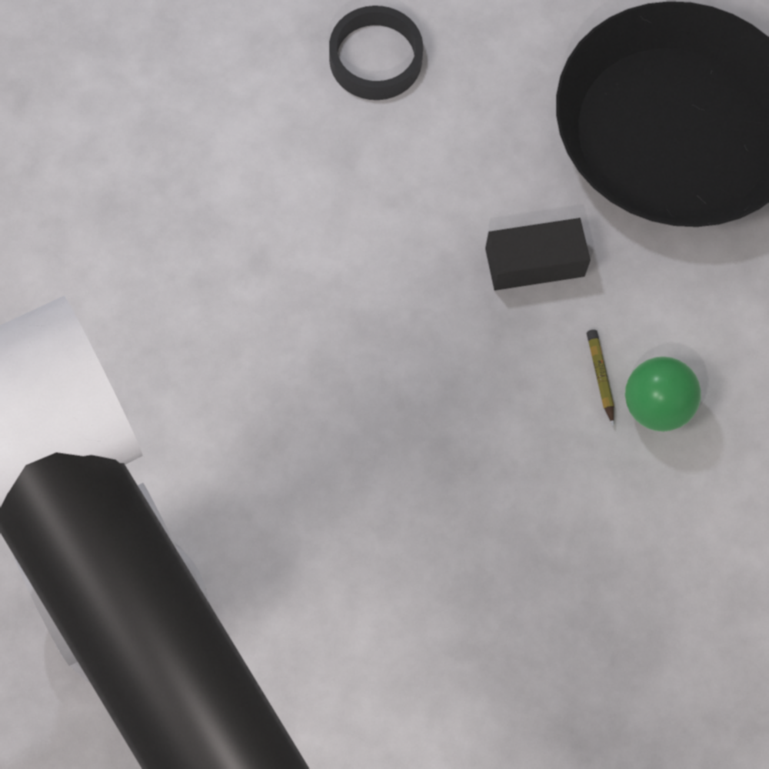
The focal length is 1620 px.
Question: 2 m: is the box located at (537, 254) farther than that from the camera?
[a] No
[b] Yes
Answer: [a] No

Question: Depth to the pencil located at (600, 373), please.
[a] 7.03 m
[b] 3.21 m
[c] 1.47 m
Answer: [c] 1.47 m

Question: From where this photo was taken, how far away is the pan located at (670, 113)?
[a] 0.89 m
[b] 1.57 m
Answer: [b] 1.57 m

Question: distance camera the ball located at (663, 394)
[a] 1.41 m
[b] 0.70 m
[c] 0.34 m
[d] 2.84 m
Answer: [a] 1.41 m

